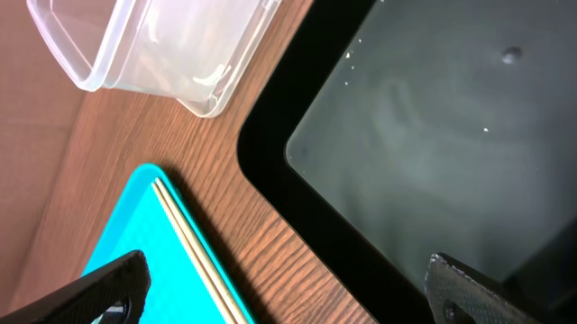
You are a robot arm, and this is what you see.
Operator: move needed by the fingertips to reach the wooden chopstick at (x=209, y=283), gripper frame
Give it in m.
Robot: 0.065 left, 0.126 down, 0.108 forward
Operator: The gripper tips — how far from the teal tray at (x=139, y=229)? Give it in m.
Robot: 0.289
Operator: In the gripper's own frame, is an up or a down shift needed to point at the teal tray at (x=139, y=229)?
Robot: down
